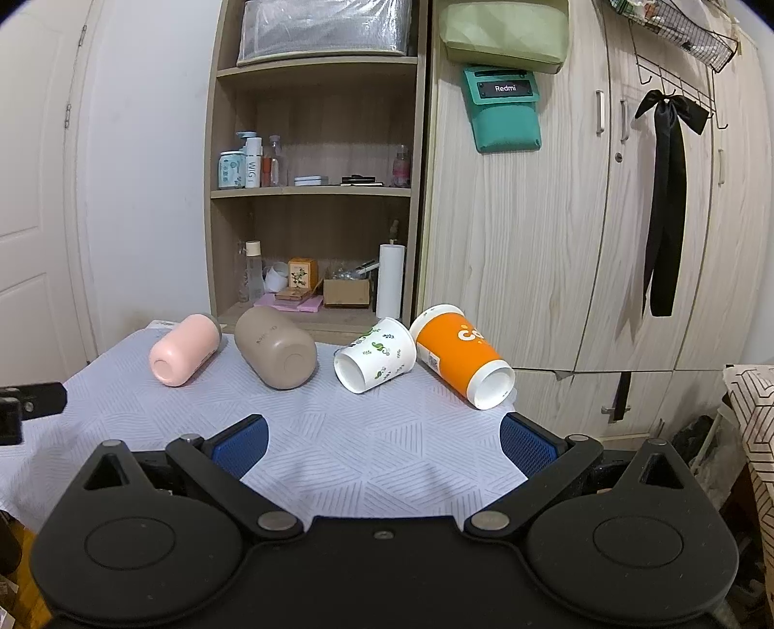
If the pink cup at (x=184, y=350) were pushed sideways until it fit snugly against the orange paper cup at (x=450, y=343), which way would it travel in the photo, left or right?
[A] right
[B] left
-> [A] right
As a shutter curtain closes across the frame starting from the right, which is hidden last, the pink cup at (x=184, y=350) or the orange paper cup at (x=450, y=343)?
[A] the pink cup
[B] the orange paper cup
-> [A] the pink cup
